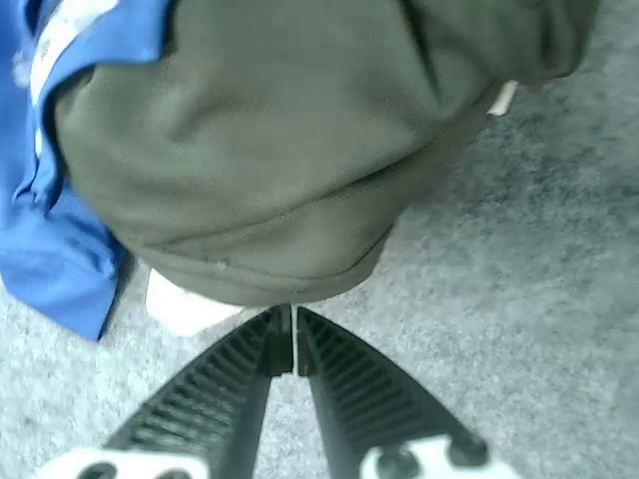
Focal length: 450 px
Estimate, in the real 3D scene, the distance from the blue shirt at <59, 249> to the dark olive shirt at <280, 141>. (in inches) Answer in a sentence. Answer: The distance of the blue shirt at <59, 249> from the dark olive shirt at <280, 141> is about 4.8 inches.
Estimate, in the real 3D scene, the distance from point <25, 40> to point <473, 381>. (in inches) Tell me briefly. Answer: The distance of point <25, 40> from point <473, 381> is about 8.6 inches.
Estimate, in the real 3D scene, the distance from point <552, 461> to point <335, 208>. (in inches) Tell me briefly. Answer: The distance of point <552, 461> from point <335, 208> is about 5.2 inches.
Estimate, in the real 3D scene, the distance from point <464, 74> to point <53, 427>. (in inches) Tell me briefly. Answer: The distance of point <464, 74> from point <53, 427> is about 9.9 inches.
Determine whether the dark olive shirt at <280, 141> is positioned farther from the camera than point <86, 241>. Return a boolean. Answer: false
Let me know the depth of the blue shirt at <59, 249>. (in inches) Answer in a sentence. Answer: The distance from the camera to the blue shirt at <59, 249> is 7.9 inches.
